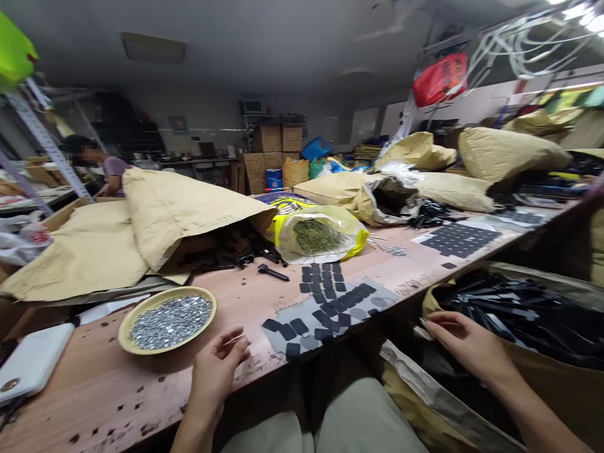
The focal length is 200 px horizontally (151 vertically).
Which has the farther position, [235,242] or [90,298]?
[235,242]

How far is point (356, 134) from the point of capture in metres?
4.953

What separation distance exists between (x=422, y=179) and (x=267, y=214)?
98.8 centimetres

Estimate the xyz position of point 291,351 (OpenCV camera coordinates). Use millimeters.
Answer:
(-21, 303, 367)

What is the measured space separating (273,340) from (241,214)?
0.433 metres

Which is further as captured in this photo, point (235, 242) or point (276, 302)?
point (235, 242)

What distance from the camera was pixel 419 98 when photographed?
143.1cm

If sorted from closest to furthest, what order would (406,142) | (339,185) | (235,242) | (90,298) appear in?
(90,298), (235,242), (339,185), (406,142)

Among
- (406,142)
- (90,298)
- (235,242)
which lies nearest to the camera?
(90,298)

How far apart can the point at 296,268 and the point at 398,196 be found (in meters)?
0.852

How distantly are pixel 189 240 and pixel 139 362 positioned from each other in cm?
45.9

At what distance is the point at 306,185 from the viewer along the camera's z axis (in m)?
1.055

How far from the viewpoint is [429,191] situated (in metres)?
1.130

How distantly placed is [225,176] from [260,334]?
3.924 metres

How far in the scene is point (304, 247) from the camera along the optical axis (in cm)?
71.1

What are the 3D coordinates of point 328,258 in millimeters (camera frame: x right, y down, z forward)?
(80, 136, 663)

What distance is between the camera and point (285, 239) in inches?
24.24

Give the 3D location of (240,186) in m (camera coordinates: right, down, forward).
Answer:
(-0.930, -0.799, 2.823)

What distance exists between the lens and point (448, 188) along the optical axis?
1152 millimetres

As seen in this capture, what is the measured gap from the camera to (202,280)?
539 mm

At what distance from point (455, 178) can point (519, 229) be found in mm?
471

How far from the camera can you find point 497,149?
47.39 inches
